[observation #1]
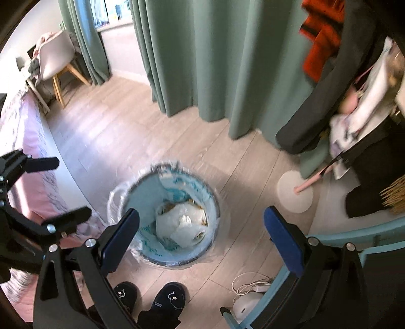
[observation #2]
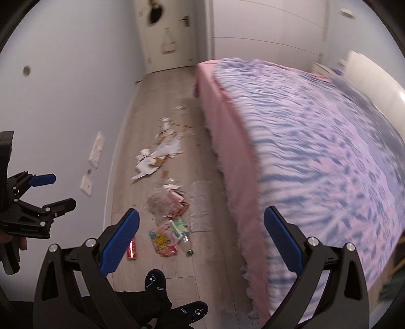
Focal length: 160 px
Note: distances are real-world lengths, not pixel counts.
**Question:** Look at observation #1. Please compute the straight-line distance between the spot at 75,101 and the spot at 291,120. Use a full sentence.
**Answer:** The distance of the spot at 75,101 from the spot at 291,120 is about 70.7 inches.

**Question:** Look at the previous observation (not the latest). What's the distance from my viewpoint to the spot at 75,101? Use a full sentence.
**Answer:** The range from the camera to the spot at 75,101 is 42.6 inches.

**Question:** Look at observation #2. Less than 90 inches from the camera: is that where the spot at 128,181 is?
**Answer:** Yes.

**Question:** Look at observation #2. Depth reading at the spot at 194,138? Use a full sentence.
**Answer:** The spot at 194,138 sits 48.6 inches from the camera.

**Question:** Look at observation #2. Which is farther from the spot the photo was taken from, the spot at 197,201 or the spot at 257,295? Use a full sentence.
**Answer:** For the spot at 197,201 versus the spot at 257,295, the deeper object is the spot at 197,201.

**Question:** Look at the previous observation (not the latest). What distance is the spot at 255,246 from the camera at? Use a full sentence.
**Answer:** Along the camera's viewing axis, the spot at 255,246 is 22.5 inches out.

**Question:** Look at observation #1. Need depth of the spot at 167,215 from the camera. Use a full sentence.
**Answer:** The depth of the spot at 167,215 is 20.4 inches.

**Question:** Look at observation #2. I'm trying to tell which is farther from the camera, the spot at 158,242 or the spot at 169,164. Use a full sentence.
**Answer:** Of the spot at 158,242 and the spot at 169,164, the one sitting further away is the spot at 169,164.

